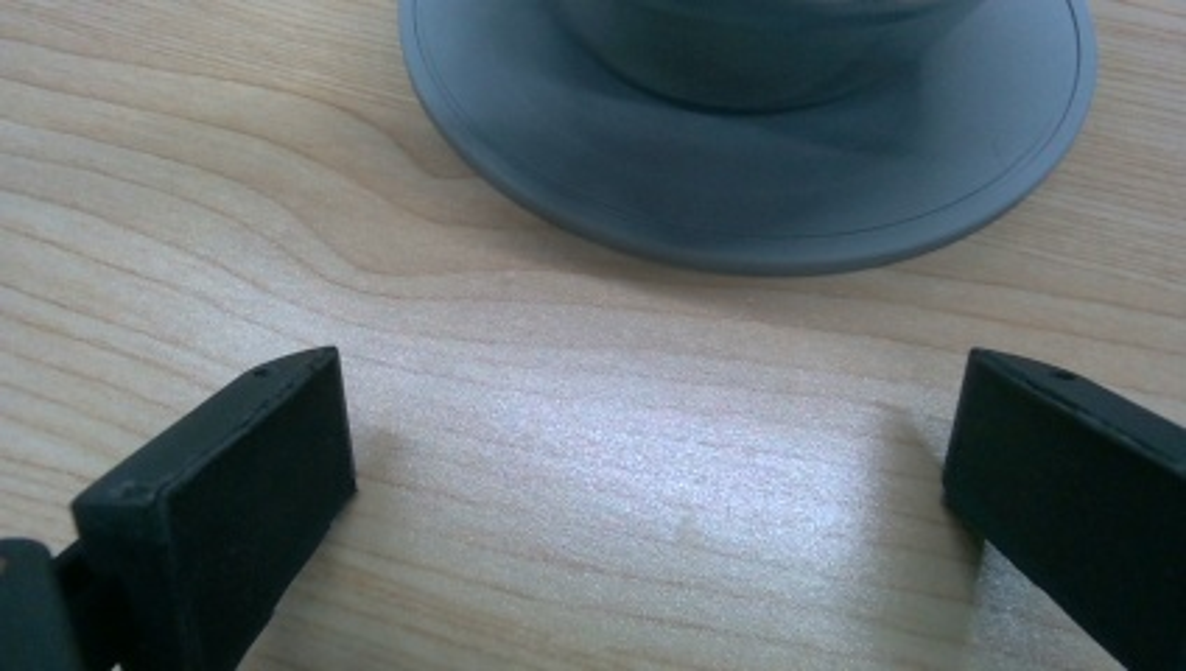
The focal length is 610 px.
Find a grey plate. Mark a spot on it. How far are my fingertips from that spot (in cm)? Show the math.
Where the fingertips would meet: at (640, 370), depth ≈ 11.2 cm
Grey plate: at (834, 188), depth ≈ 11.6 cm
Ahead = object depth − fingertip depth = 11.6 − 11.2 = 0.4 cm
Right of the fingertips ≈ 3.8 cm
Down from the fingertips ≈ -3.5 cm
Straight-line distance = √(ahead² + right² + down²) = √(0.4² + 3.8² + (-3.5)²) = 5.2 cm
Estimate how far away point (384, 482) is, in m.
0.10
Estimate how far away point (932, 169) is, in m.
0.12
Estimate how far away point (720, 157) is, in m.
0.12
